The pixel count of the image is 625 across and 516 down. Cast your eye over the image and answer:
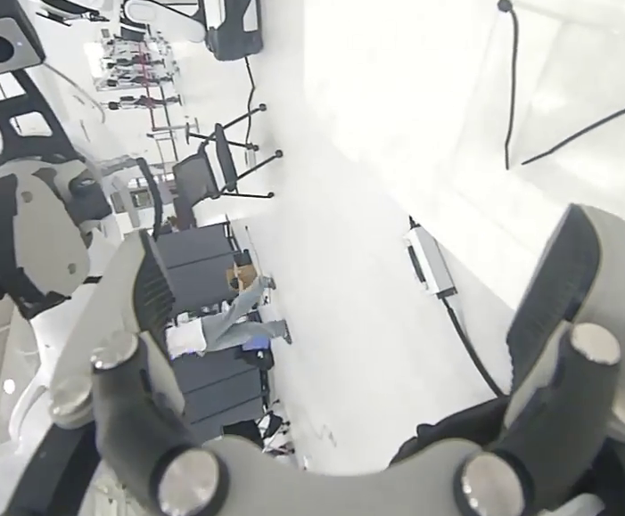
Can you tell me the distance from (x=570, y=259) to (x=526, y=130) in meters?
0.143

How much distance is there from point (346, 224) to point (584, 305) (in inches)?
79.90

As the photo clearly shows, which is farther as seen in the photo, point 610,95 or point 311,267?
point 311,267

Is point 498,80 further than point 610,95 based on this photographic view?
Yes

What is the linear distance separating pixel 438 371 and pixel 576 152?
1.556 m

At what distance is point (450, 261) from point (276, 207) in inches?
84.01

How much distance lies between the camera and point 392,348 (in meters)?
1.930

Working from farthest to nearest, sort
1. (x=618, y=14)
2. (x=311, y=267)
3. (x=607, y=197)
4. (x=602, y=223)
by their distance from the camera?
1. (x=311, y=267)
2. (x=607, y=197)
3. (x=618, y=14)
4. (x=602, y=223)

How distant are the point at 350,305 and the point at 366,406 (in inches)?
24.58

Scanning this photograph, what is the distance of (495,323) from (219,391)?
472.5 centimetres

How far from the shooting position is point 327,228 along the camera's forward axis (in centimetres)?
233.6

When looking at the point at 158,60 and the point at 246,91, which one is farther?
the point at 158,60

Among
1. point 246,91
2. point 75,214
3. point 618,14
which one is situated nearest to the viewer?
point 618,14

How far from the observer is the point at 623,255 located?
0.246ft

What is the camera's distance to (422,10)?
0.776 ft

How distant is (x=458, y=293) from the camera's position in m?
1.337

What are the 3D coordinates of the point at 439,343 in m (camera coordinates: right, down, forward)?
(0.494, 0.313, 1.535)

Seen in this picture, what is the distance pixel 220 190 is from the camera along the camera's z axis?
3214 millimetres

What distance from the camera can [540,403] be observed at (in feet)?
0.219

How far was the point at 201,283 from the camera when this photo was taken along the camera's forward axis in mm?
4893

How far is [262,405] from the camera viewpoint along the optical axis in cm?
554.2

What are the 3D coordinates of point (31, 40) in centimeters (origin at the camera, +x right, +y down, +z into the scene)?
(-15.6, -12.3, 22.1)

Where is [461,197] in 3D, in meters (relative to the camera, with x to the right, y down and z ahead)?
(0.101, -0.042, 0.256)
